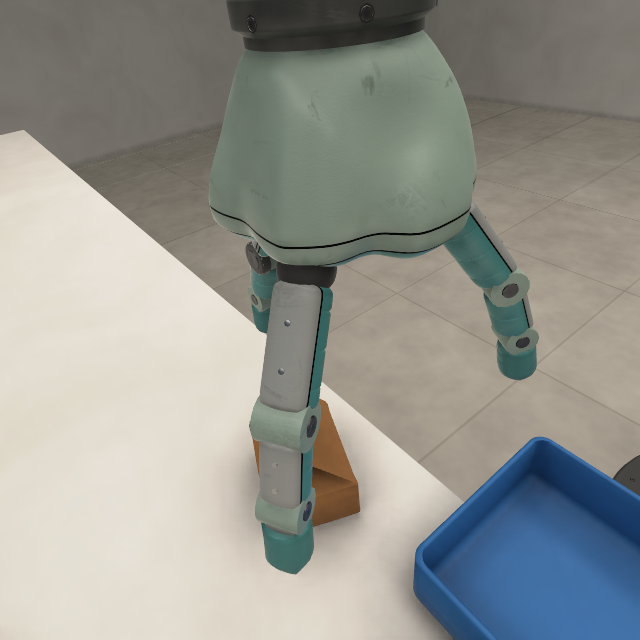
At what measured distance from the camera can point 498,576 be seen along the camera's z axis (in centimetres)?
28.4

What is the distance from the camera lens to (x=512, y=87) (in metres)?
3.846

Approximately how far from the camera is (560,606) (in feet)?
0.878

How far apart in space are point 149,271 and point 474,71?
4326 millimetres

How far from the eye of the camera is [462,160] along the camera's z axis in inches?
5.23

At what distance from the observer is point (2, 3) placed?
302.3cm

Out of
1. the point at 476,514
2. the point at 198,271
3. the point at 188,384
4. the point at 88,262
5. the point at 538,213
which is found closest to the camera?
the point at 476,514

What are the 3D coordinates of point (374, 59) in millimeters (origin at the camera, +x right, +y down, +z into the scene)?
(14, -67, 118)

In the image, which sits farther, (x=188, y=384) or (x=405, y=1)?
(x=188, y=384)

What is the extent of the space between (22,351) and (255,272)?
1.359ft

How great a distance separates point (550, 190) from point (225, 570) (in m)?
2.700

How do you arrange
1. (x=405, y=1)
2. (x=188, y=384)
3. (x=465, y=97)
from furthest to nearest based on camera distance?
(x=465, y=97) → (x=188, y=384) → (x=405, y=1)

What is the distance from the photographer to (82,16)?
330.8 centimetres

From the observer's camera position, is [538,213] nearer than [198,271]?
No

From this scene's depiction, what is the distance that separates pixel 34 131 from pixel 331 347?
3.196 m

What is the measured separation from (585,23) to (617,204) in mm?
1832

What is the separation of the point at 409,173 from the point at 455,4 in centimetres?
476.9

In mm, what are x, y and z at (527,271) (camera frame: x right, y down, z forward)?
(859, -201, 1899)

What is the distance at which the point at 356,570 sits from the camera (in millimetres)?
298

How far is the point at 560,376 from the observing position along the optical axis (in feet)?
4.674

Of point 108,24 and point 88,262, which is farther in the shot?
point 108,24

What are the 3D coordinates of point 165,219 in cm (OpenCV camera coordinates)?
(-90.2, -58.7, 267.9)

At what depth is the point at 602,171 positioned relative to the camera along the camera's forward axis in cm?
263.1
